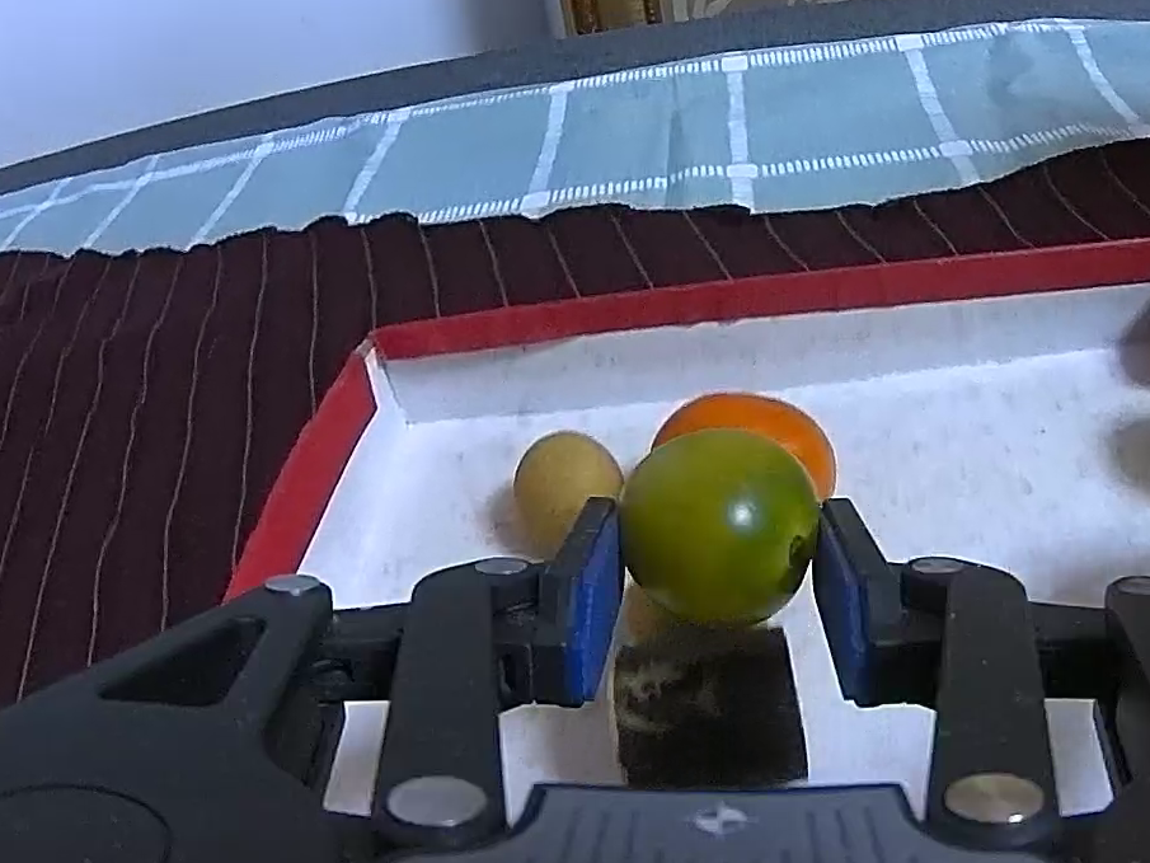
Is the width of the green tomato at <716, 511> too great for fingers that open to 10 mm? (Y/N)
Y.

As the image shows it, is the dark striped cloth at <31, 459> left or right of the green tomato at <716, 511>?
Left.

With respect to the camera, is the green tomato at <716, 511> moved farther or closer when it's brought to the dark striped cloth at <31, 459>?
Farther.

